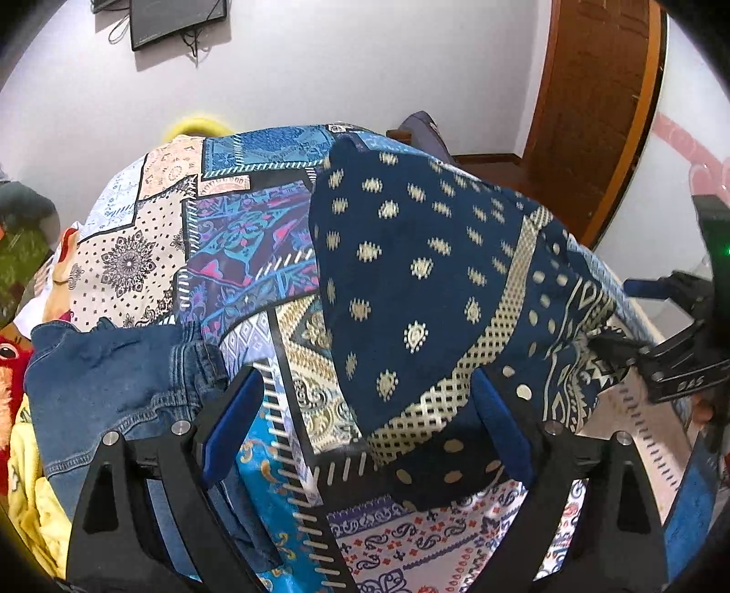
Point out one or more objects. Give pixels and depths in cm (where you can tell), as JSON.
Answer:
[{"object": "patchwork bedspread", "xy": [237, 247], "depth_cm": 28.2}, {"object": "denim jacket", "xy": [113, 378]}, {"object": "navy garment", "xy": [410, 273], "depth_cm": 12.3}]

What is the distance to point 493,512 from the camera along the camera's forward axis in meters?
0.12

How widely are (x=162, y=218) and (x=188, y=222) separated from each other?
0.06 meters

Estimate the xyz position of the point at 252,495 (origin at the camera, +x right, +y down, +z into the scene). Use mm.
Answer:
(-70, 124, 129)

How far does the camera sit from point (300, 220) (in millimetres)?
287

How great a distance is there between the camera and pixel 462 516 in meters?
0.12

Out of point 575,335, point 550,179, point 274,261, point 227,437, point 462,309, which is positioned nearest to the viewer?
point 227,437

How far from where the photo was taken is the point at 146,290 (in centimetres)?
30.1

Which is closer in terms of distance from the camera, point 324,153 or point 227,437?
point 227,437

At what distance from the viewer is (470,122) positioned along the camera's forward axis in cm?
145.5

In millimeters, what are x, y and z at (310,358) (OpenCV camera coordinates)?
(-39, 46, 191)

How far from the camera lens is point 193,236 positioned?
1.115ft

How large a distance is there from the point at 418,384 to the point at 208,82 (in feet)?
4.31

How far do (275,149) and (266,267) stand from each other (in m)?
0.32

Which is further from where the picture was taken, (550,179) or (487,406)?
(550,179)

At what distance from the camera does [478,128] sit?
1505 mm

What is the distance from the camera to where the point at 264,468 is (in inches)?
5.58

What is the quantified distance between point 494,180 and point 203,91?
168.1 centimetres
